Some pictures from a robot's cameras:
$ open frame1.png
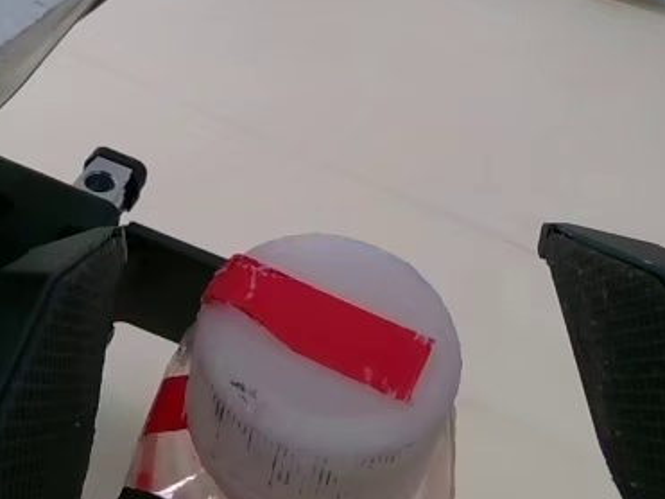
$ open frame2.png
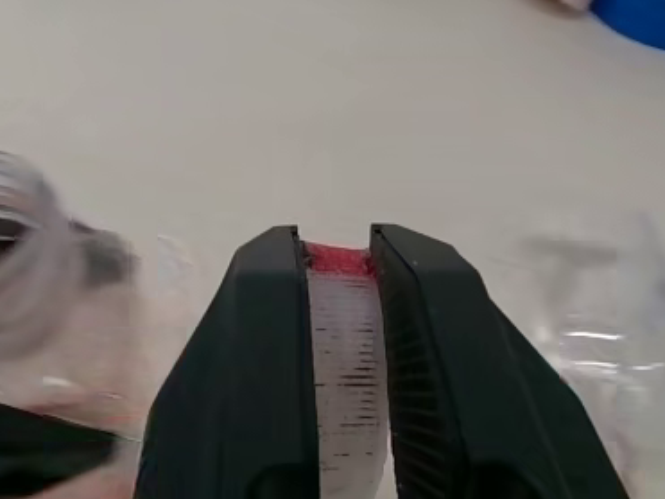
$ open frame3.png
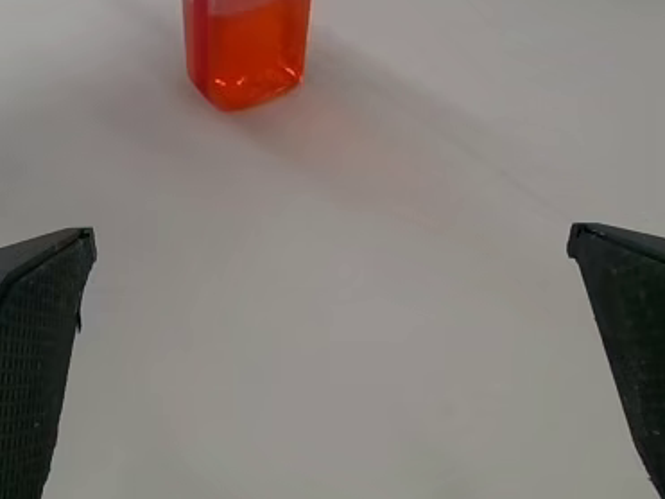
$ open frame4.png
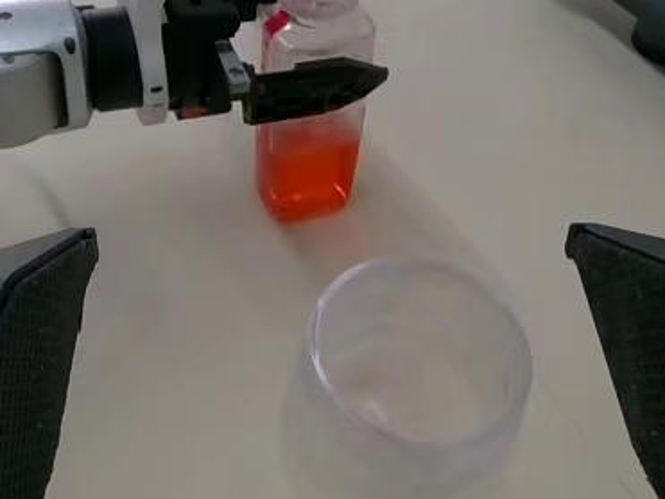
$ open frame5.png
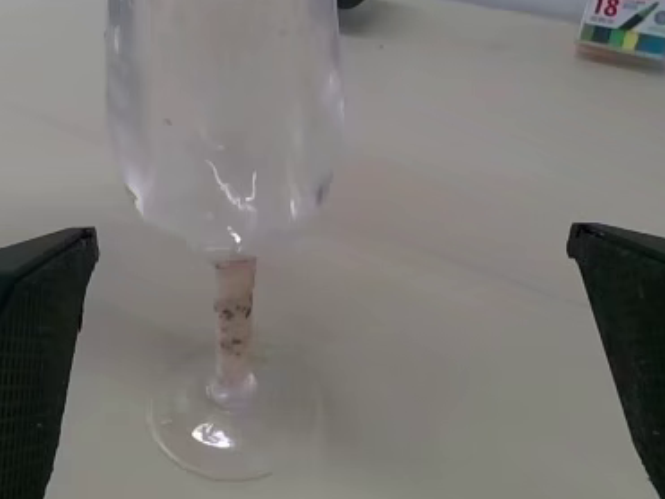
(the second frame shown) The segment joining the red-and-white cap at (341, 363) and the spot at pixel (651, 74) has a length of 47 centimeters.
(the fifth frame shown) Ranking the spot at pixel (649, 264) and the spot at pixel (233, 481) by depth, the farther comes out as the spot at pixel (233, 481).
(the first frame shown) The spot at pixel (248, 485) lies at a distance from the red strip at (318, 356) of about 2 centimeters.
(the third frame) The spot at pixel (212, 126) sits 34 centimeters from the camera.
